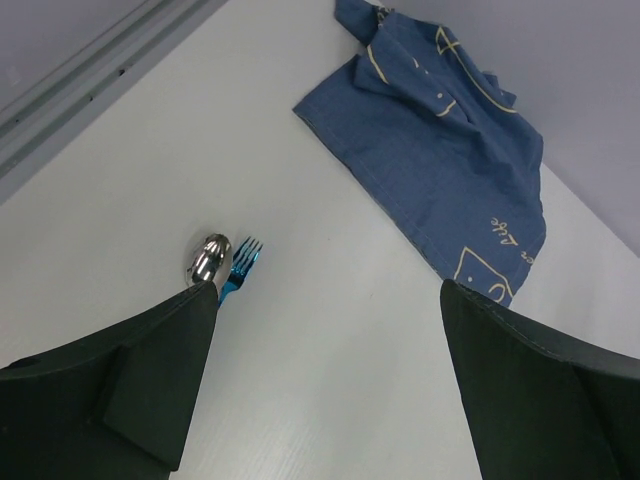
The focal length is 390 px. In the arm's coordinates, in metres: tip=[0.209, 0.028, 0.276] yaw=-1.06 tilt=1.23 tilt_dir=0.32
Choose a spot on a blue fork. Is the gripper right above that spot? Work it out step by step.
Blue fork: at (245, 255)
Going straight down, the gripper lands at: (200, 336)
Error right in the picture ≈ 0.038 m
Error up in the picture ≈ 0.083 m
Picture right, in the arm's axes = (cos(yaw), sin(yaw)) = (cos(-1.06), sin(-1.06)) = (0.489, -0.872)
Picture up, in the arm's axes = (-sin(yaw), cos(yaw)) = (0.872, 0.489)
Move = error right × picture right + error up × picture up = 0.038 × (0.489, -0.872) + 0.083 × (0.872, 0.489) = (0.091, 0.007) m
Goal = tip + move = (0.209, 0.028) + (0.091, 0.007) = (0.300, 0.035) m
Length of the move = √(0.091² + 0.007²) = 0.091 m
Lined up (within 0.02 m)? 0.091 ≥ 0.02, so no
